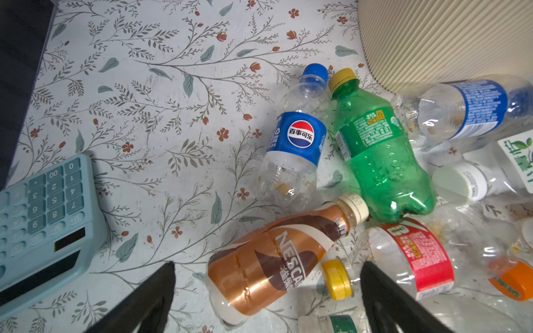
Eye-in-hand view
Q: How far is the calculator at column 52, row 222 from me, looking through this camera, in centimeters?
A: About 20.5 cm
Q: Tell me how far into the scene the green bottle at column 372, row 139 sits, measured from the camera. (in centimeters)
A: About 17.7 cm
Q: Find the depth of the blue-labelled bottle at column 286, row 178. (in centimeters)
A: About 16.6 cm
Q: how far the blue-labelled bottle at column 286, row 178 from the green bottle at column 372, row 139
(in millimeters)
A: About 90 mm
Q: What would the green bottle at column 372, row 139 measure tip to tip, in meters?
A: About 0.153 m
